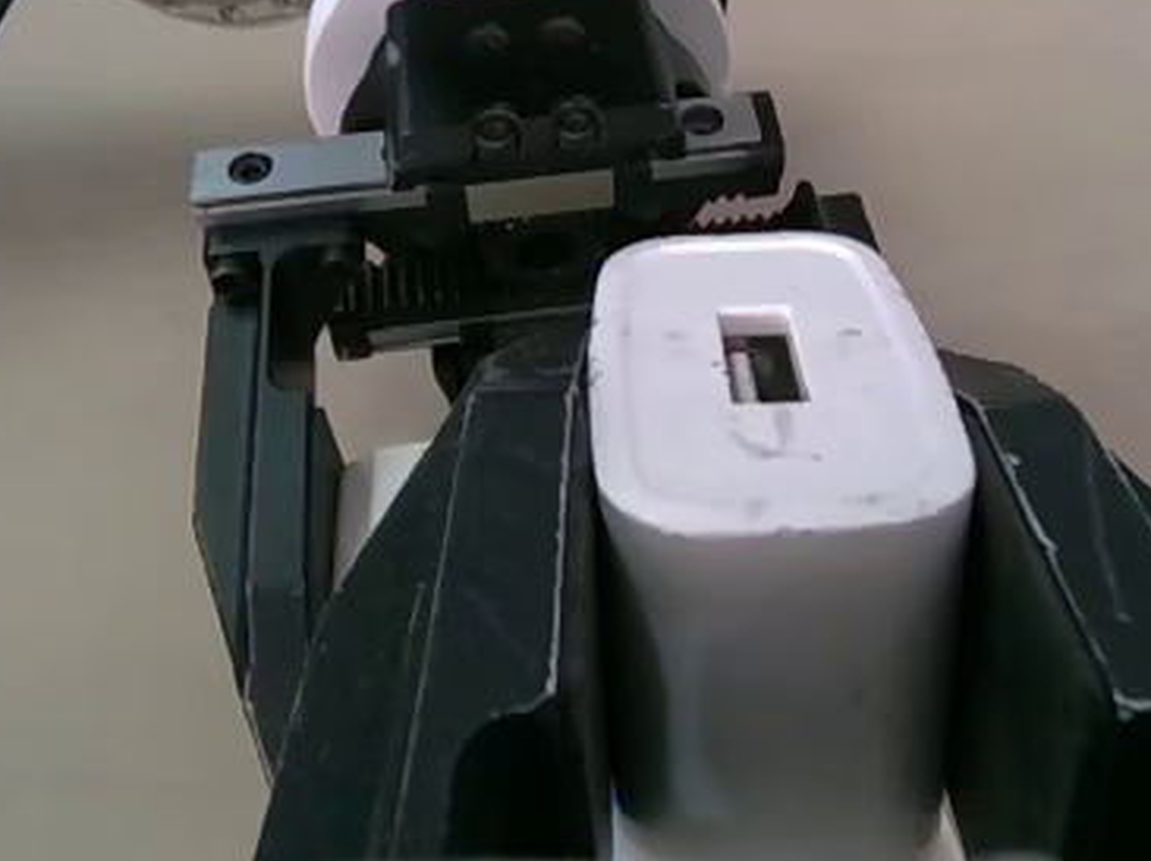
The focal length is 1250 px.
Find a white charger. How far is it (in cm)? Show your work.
Position in the image: (781, 457)
Edge pixels: (614, 614), (953, 598)
Size in pixels = √((953 - 614)² + (614 - 598)²) = 339 px
Actual size ≈ 1.9 cm
Depth = focal length · actual size / size in pixels = 1250 · 1.9 / 339 = 7.0 cm
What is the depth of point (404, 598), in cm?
6.3
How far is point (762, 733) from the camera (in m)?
0.07
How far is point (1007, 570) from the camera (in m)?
0.07
